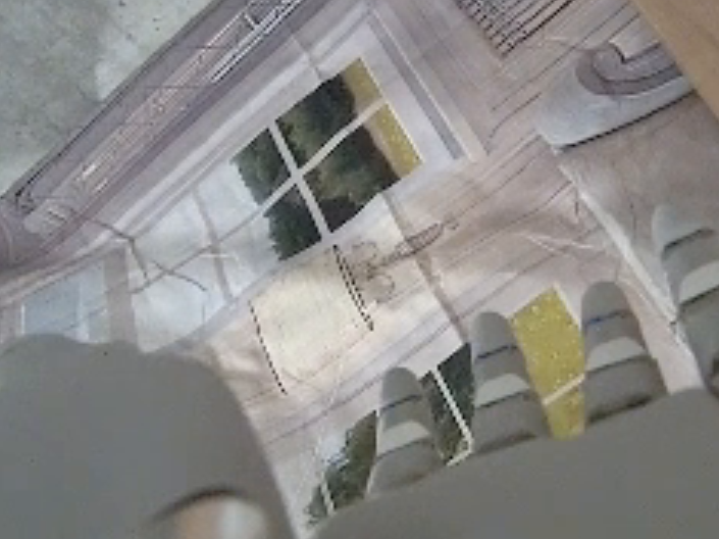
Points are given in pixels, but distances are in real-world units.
[request] Let me check the distance from point x=469, y=194 to point x=142, y=292.
[reply] 40.1 cm
[request] How far is point x=469, y=194 from where the picture was taken?
[reply] 66.8 cm
[request] Less than 47 cm between the lens and point x=142, y=292? Answer yes or no.
[reply] no
[request] Order point x=142, y=323 and point x=50, y=148 by distance to the camera: which is closest?
[reply] point x=142, y=323
[request] Distance of point x=62, y=16 from the lens?
[reply] 97.6 cm
